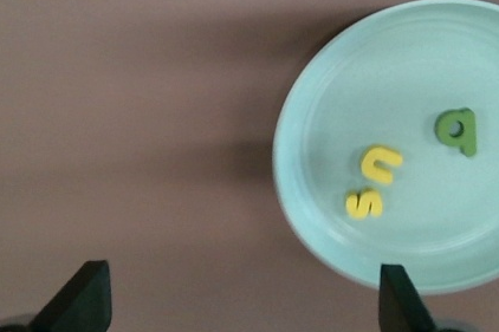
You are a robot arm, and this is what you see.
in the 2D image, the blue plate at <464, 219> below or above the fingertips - Above.
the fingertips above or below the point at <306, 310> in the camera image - Above.
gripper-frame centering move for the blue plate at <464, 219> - Right by 14cm and down by 3cm.
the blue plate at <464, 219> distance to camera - 32cm.
